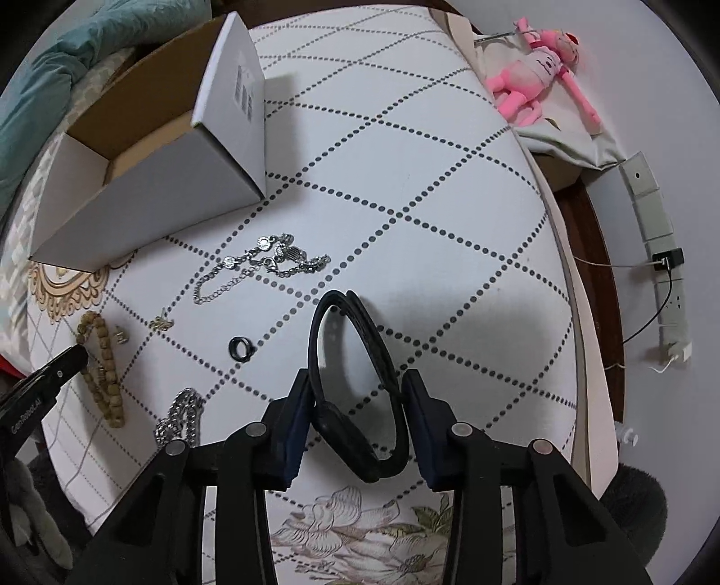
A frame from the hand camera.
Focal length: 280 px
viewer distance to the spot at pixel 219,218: 5 inches
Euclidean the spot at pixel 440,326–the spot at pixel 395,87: 6 inches
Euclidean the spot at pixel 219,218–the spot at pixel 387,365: 5 inches
